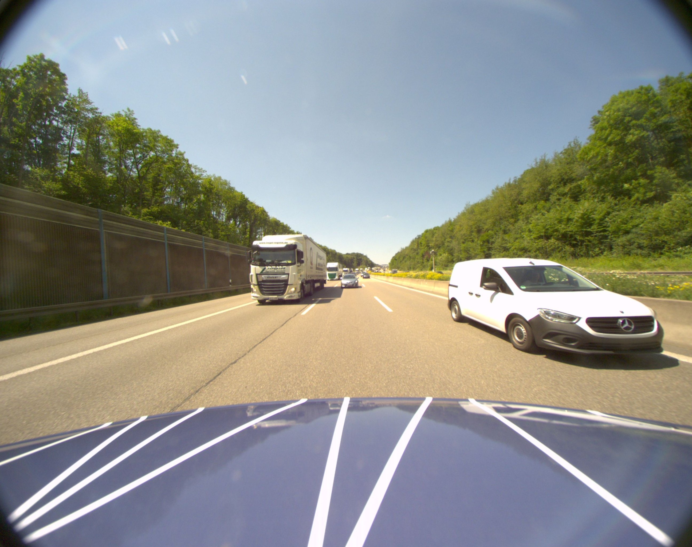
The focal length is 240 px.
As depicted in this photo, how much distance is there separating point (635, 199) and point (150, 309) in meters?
51.3

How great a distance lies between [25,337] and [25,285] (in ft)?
8.60

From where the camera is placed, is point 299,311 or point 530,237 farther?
point 530,237

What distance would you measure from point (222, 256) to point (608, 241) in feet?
155

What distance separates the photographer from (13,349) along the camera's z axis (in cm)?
618

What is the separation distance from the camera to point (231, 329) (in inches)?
305

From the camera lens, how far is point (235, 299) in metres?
17.4

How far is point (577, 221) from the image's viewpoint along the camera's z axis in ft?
112

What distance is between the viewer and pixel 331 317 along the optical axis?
30.5ft

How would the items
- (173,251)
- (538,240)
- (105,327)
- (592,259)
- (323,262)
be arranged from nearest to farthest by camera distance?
1. (105,327)
2. (173,251)
3. (323,262)
4. (592,259)
5. (538,240)

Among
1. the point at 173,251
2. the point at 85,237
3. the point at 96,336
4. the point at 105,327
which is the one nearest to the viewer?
the point at 96,336

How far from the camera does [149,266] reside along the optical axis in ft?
46.4

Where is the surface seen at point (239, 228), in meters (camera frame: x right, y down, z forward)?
(-33.64, -14.80, 75.59)

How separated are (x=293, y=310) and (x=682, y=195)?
1660 inches

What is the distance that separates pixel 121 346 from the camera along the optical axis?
20.1 feet

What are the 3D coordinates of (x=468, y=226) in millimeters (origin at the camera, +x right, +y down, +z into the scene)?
(36140, -14931, 72793)

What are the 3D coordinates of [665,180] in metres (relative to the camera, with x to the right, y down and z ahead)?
(38.76, -11.62, 29.65)

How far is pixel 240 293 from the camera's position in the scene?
22346 millimetres

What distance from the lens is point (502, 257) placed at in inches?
1929

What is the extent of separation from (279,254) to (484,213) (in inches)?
3021

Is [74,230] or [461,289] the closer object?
[461,289]

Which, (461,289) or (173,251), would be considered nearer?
(461,289)

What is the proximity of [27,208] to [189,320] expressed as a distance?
708cm
